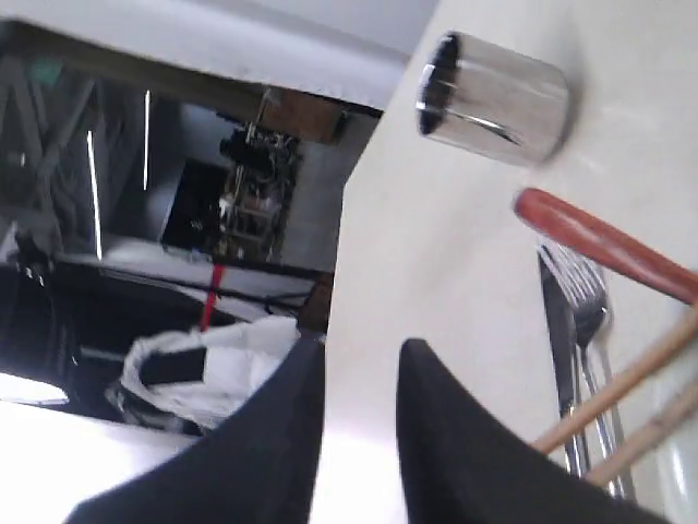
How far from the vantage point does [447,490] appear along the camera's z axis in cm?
6.6

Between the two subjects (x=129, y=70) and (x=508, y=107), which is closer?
(x=508, y=107)

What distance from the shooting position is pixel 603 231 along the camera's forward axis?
183 millimetres

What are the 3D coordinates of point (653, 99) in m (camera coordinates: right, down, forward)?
(0.156, -0.072, 0.276)

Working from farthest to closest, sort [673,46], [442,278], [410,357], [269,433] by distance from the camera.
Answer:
[442,278] → [673,46] → [410,357] → [269,433]

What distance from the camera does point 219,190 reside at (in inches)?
161.30

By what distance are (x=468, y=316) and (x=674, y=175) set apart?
0.621 feet

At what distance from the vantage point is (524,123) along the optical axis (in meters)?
0.336

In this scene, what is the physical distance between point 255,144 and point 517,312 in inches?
150.50

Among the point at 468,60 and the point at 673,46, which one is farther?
the point at 468,60

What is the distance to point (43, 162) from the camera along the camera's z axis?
376.0 centimetres

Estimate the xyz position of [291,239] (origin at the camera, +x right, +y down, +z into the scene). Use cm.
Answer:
(-41.4, -1.7, 395.6)

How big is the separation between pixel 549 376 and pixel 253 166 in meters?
3.873

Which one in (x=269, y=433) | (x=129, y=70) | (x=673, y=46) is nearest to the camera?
(x=269, y=433)

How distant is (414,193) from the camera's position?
0.587 m

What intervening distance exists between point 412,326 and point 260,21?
0.690 m

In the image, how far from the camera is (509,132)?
33.9 cm

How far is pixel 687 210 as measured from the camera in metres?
0.244

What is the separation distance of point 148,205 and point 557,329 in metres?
4.205

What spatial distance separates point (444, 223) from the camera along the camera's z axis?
0.493m

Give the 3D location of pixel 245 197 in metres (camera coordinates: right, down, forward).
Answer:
(-0.769, -0.339, 4.053)

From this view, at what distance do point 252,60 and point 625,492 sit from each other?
955mm
